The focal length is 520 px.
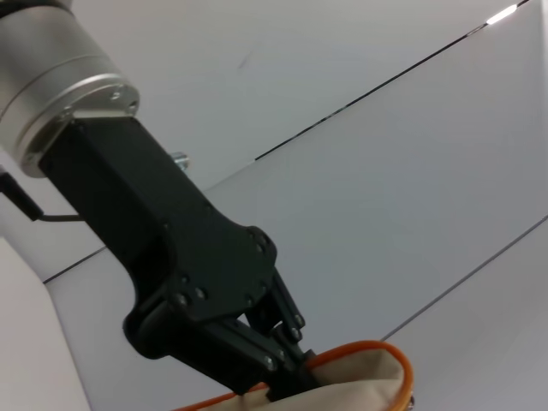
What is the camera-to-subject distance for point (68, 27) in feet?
0.712

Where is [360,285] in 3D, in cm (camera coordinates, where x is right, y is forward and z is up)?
(10.2, 65.3, -9.9)

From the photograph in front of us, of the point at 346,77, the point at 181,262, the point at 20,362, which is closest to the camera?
the point at 181,262

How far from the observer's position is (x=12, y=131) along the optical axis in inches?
7.88

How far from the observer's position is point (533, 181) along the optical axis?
0.709 metres

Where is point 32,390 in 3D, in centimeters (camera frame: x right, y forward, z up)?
(-22.8, 48.3, -17.0)

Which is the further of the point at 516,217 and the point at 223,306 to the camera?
the point at 516,217

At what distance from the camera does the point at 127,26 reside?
0.677 metres

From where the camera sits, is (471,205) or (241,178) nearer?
(471,205)

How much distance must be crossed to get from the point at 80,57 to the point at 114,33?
0.512 metres

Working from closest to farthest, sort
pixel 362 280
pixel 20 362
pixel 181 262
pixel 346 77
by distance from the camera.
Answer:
pixel 181 262 → pixel 20 362 → pixel 362 280 → pixel 346 77

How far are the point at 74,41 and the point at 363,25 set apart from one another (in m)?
0.730

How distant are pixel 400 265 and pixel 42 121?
1.754ft

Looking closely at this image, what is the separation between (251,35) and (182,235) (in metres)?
0.638

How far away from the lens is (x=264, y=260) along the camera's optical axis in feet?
0.720

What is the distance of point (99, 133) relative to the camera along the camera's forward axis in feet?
0.668

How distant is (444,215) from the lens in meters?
0.704

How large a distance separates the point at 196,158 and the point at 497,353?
0.510 metres

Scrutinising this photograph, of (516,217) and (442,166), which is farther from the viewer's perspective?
(442,166)

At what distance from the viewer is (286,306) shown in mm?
228

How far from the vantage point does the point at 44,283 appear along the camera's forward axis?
0.794 meters

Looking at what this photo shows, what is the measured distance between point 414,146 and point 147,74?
0.416m

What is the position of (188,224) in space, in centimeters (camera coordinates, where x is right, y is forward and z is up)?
(-3.5, 19.8, -0.7)
